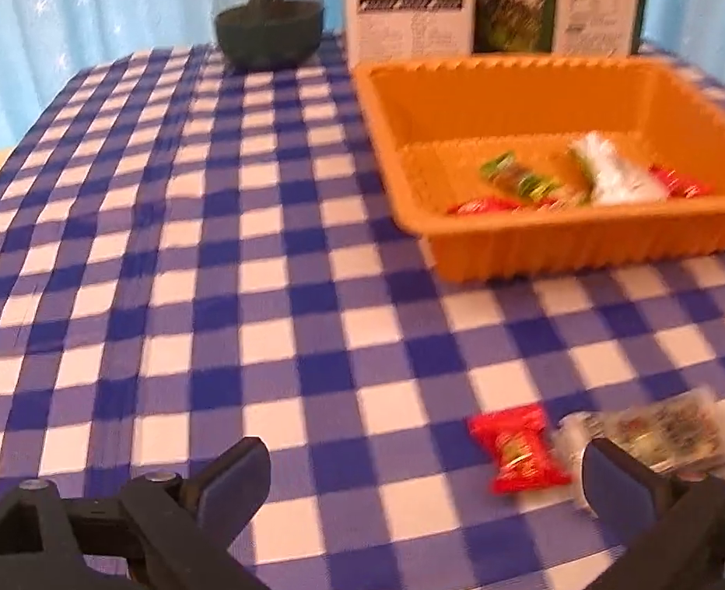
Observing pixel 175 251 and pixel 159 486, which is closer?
pixel 159 486

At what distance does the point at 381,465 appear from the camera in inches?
9.85

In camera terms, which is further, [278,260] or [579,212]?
[278,260]

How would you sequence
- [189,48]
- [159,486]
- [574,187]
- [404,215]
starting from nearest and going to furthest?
[159,486] → [404,215] → [574,187] → [189,48]

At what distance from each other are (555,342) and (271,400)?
0.494 ft

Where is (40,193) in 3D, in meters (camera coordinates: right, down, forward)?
(-0.276, -0.086, 0.435)

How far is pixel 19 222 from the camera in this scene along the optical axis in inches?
15.97

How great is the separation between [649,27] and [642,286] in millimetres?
735

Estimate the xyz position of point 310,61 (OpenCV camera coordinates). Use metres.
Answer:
(-0.063, -0.266, 0.626)

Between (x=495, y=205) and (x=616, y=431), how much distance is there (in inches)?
6.51

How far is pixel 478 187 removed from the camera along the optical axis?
1.326 feet

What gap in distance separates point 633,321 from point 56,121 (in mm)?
592

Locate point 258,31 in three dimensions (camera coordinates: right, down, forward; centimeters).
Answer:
(-11.6, -27.9, 57.0)

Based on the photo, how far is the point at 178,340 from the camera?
1.018 ft

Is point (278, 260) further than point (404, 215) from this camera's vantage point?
Yes

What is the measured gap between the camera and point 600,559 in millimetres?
207

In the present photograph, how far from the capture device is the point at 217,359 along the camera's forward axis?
0.30m

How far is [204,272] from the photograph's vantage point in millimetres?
352

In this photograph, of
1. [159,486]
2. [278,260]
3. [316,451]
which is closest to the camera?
[159,486]

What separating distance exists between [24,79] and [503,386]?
1.09m

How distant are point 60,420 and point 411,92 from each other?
0.33 m

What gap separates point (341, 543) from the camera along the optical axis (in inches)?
8.75

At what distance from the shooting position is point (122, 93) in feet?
1.95
